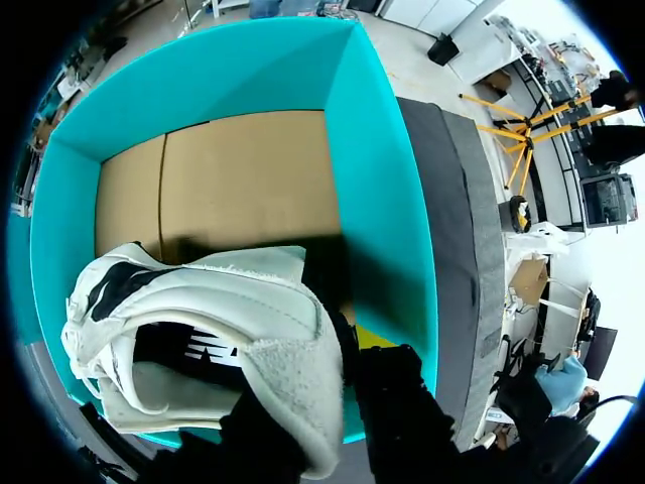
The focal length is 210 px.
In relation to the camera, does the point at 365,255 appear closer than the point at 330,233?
Yes

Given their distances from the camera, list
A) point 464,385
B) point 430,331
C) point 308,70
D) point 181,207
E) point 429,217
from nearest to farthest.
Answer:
point 430,331 → point 308,70 → point 181,207 → point 429,217 → point 464,385

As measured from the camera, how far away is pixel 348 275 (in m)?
0.228

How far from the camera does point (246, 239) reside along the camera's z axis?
0.663ft

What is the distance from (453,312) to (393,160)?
25.7 centimetres

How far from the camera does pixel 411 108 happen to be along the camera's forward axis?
264 millimetres

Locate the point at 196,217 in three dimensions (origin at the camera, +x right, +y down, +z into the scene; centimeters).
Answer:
(-15.2, -3.3, 18.8)

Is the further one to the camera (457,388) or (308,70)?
(457,388)

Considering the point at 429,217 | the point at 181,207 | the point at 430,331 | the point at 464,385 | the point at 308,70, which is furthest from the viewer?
the point at 464,385

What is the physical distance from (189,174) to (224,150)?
0.048m

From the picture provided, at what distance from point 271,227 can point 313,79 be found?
0.163 meters

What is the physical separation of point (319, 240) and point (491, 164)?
72.52 inches

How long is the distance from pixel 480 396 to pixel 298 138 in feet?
1.937

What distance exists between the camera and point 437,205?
26.6 cm

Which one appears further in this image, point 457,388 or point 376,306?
point 457,388

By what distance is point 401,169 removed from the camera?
0.104 meters

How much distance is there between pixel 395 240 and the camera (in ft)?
0.414

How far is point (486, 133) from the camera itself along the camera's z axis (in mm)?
1347

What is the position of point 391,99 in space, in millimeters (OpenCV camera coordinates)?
(31, -88, 100)

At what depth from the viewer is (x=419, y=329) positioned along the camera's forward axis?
0.110 meters

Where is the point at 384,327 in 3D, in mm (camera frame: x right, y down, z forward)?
(37, 63, 159)

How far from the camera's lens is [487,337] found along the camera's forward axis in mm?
298

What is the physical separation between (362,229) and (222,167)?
0.165 metres
